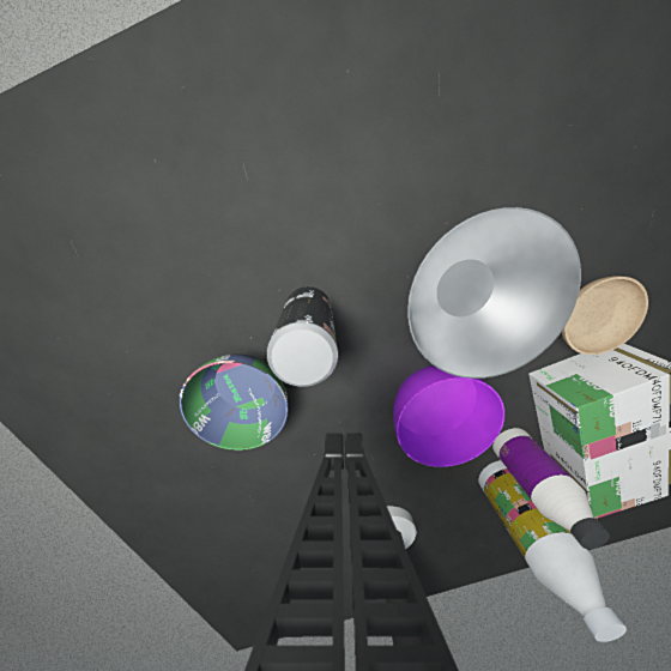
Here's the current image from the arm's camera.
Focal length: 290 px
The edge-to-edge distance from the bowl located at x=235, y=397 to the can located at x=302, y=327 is 41 millimeters.
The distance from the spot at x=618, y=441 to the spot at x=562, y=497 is 95 millimeters.
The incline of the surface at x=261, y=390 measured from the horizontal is 0 degrees.
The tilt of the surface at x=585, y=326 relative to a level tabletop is 0 degrees.
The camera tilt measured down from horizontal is 68 degrees.
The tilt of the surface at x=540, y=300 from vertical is 39 degrees.
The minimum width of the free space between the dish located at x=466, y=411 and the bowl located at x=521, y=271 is 7 millimeters.
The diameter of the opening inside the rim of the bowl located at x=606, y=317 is 90 millimeters.
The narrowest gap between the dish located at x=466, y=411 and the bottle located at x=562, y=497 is 60 millimeters.
